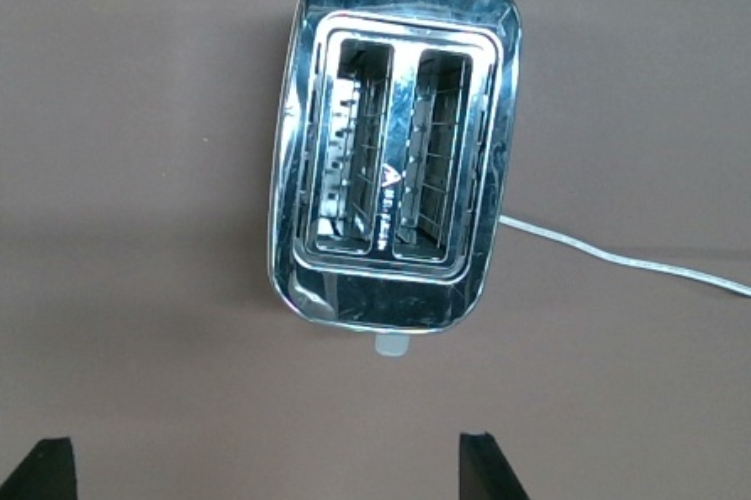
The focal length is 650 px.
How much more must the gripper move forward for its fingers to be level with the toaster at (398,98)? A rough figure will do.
0.28 m.

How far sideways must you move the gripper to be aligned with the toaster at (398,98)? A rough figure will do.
Right 0.07 m.

